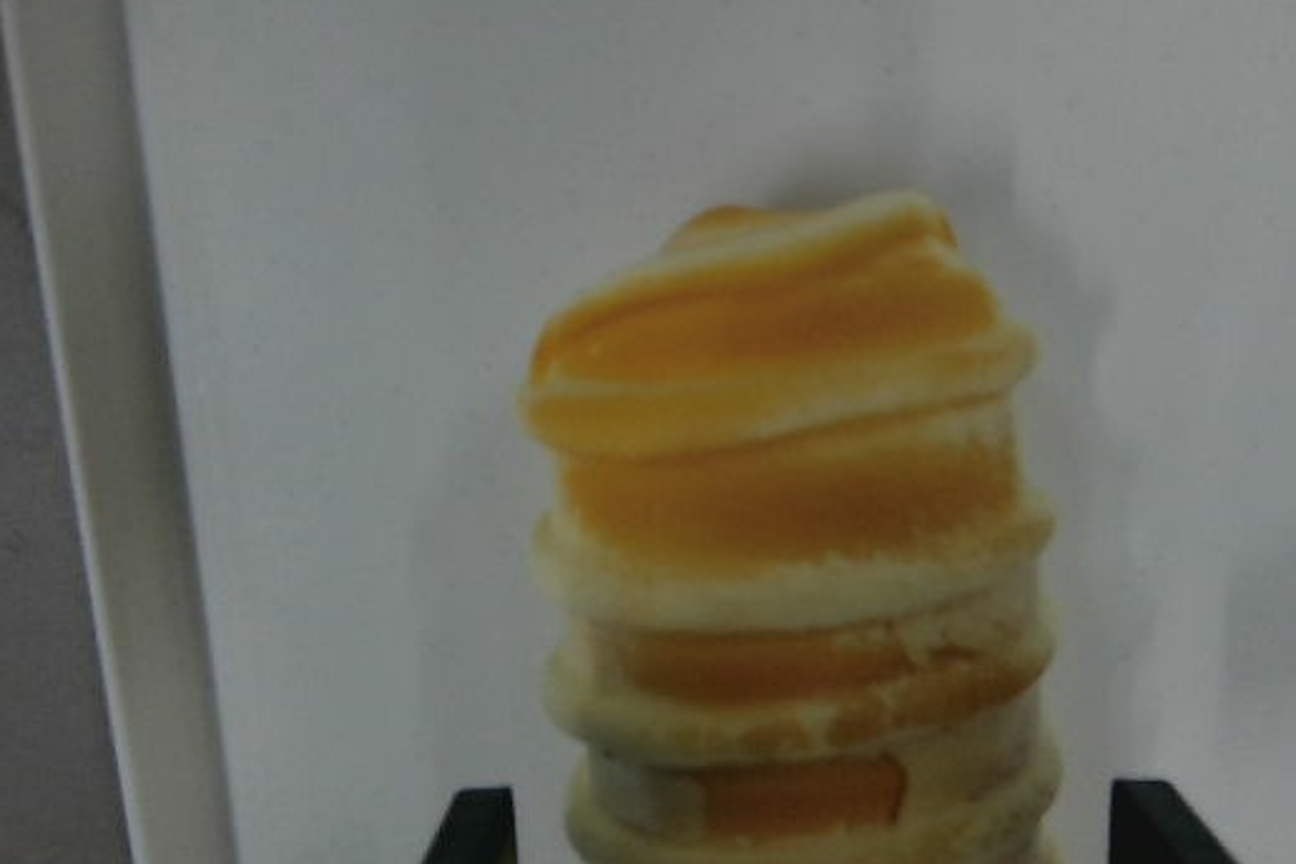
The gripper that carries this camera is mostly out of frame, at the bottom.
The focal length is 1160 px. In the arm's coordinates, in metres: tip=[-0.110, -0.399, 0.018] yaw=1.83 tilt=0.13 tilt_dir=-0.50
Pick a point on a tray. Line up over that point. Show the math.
Tray: at (372, 76)
Going straight down, the gripper lands at: (809, 832)
Gap right in the picture ≈ -0.060 m
Gap up in the picture ≈ 0.104 m
Picture right, in the arm's axes = (cos(yaw), sin(yaw)) = (cos(1.83), sin(1.83)) = (-0.256, 0.967)
Picture up, in the arm's axes = (-sin(yaw), cos(yaw)) = (-0.967, -0.256)
Move = gap right × picture right + gap up × picture up = -0.060 × (-0.256, 0.967) + 0.104 × (-0.967, -0.256) = (-0.085, -0.085) m
Goal = tip + move = (-0.110, -0.399) + (-0.085, -0.085) = (-0.195, -0.484) m
Length of the move = √((-0.085)² + (-0.085)²) = 0.120 m
Lined up before the move (within 0.02 m)? 0.120 ≥ 0.02, so no
